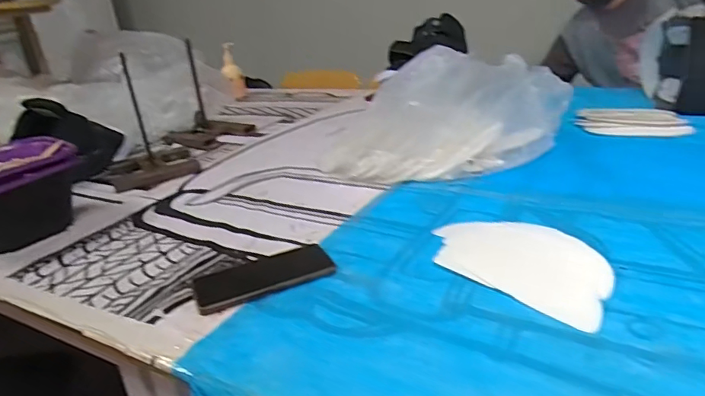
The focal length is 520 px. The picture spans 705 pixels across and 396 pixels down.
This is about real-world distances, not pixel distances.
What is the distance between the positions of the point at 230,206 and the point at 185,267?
18.3 centimetres

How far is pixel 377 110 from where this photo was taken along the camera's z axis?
846 millimetres

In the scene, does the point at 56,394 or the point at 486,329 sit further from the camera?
the point at 56,394

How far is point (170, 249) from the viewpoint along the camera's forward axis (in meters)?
0.739

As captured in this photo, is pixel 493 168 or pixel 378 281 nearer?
pixel 378 281

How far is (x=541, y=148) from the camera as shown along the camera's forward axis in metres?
0.867

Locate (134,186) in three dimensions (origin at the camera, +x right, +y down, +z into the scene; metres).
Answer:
(-0.446, -0.024, 1.065)

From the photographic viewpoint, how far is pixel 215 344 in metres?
0.526

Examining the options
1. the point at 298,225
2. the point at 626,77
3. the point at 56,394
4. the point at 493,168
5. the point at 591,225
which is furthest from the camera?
the point at 626,77

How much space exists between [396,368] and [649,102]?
3.290ft

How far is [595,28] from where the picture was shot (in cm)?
153.9

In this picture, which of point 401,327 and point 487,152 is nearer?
point 401,327

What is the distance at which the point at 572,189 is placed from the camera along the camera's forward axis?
754 mm

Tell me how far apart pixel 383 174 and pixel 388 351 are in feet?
1.452

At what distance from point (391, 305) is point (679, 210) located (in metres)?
0.406

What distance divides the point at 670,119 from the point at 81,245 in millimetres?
1051

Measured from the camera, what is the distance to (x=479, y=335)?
0.492 m

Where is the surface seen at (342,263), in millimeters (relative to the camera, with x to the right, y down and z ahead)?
(-13, 80, 641)

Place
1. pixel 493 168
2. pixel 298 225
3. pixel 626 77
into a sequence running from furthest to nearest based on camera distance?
pixel 626 77
pixel 493 168
pixel 298 225

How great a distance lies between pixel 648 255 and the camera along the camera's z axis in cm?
58.2

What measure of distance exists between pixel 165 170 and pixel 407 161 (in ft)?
1.858

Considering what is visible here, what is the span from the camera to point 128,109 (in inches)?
52.32

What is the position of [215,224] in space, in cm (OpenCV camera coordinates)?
(-20.6, 3.9, 78.0)
